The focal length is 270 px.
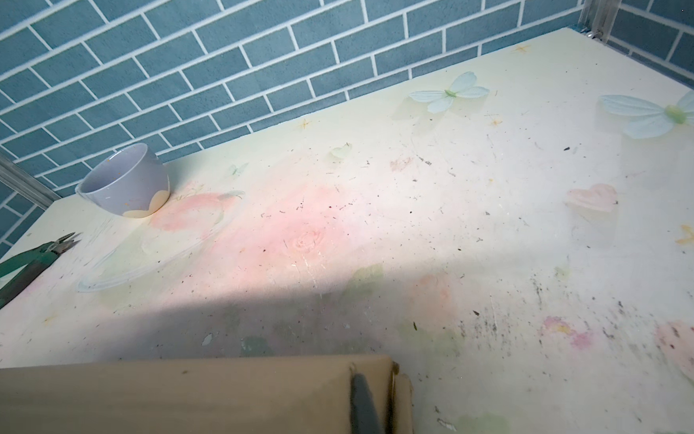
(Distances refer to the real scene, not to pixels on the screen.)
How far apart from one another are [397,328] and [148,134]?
0.653 meters

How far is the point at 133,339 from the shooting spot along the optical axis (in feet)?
0.962

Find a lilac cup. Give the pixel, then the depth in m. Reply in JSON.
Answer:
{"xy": [127, 184], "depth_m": 0.405}

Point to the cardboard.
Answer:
(165, 410)

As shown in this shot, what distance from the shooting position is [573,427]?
0.499ft

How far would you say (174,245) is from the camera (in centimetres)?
38.7

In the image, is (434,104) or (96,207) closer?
(434,104)

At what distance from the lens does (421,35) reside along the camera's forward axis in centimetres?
49.2

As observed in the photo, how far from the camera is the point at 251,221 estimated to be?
14.57 inches

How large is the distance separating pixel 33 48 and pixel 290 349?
669 millimetres

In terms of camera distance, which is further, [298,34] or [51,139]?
[51,139]

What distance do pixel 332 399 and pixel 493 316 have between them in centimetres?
17.6

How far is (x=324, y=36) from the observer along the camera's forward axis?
48.5 centimetres

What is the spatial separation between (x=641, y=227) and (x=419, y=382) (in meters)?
0.216

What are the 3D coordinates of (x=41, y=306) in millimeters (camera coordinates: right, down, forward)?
(-456, 125, 387)

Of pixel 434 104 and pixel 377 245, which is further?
pixel 434 104

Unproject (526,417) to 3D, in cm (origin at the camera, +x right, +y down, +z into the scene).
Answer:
(11.3, 11.8, 16.1)

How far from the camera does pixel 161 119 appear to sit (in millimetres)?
568

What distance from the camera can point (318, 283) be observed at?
0.271m
